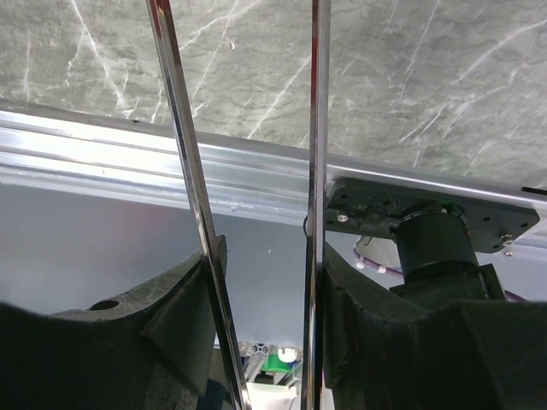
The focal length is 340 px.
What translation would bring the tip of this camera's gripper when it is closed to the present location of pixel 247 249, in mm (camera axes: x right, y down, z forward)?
(-32, 36, 241)

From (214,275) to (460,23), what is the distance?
0.643 ft

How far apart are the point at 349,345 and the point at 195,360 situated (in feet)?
0.169

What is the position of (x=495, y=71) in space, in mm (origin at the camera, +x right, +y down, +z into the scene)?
(138, -85, 214)

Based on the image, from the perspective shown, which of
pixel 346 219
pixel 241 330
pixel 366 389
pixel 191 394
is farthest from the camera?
pixel 241 330

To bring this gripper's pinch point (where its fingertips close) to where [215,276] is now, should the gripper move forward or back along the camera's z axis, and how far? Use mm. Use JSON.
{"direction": "back", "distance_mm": 26}

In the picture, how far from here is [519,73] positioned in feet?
0.700

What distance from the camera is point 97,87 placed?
0.772ft

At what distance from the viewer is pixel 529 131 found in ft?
0.814

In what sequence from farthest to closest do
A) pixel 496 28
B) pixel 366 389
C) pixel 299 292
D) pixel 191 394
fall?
pixel 299 292, pixel 496 28, pixel 191 394, pixel 366 389

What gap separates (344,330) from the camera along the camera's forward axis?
2.81 inches

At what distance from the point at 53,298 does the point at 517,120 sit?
25.48 inches

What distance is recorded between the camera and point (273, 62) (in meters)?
0.216

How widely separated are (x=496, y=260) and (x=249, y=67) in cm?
35.0

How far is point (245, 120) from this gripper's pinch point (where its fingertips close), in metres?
0.132

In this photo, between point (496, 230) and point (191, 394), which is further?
point (496, 230)

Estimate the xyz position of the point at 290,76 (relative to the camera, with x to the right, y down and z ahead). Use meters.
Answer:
(0.007, -0.084, 0.223)

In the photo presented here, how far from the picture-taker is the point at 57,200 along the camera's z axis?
0.334 meters

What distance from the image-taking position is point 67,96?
24.2 centimetres

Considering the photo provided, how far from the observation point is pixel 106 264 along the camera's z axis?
1.420ft

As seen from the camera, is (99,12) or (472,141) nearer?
(99,12)

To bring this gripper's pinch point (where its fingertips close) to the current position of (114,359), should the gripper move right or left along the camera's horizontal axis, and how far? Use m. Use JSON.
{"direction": "left", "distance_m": 0.022}

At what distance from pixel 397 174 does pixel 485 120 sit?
7.7 cm

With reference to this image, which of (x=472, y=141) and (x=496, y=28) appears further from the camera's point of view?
(x=472, y=141)

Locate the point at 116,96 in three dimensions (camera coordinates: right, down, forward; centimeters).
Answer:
(-11.8, -7.7, 24.0)

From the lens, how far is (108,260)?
42.6 cm

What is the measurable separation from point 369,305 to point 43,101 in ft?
0.915
